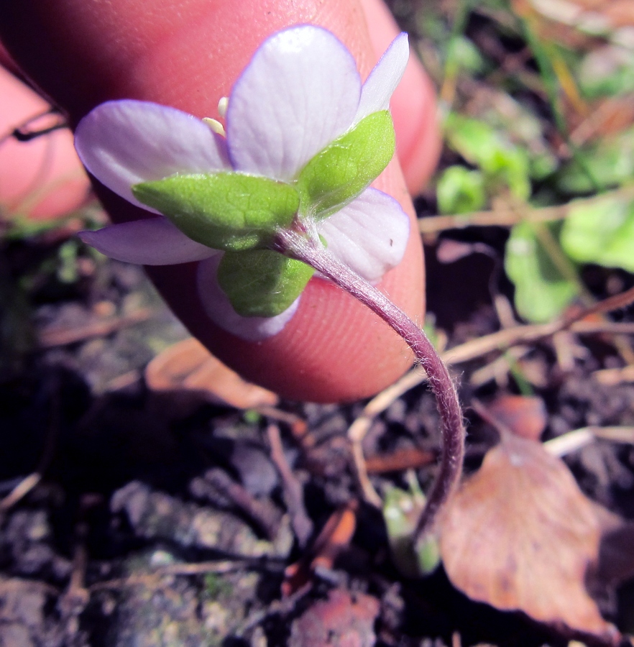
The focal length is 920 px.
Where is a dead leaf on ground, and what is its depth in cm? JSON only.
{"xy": [524, 537], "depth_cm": 8.0}
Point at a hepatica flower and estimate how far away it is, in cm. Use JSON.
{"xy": [273, 198], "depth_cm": 5.8}
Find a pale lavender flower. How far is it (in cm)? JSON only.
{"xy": [254, 143], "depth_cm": 5.6}
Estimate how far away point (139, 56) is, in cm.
6.6
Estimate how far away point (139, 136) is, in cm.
5.5
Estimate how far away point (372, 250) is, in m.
0.067
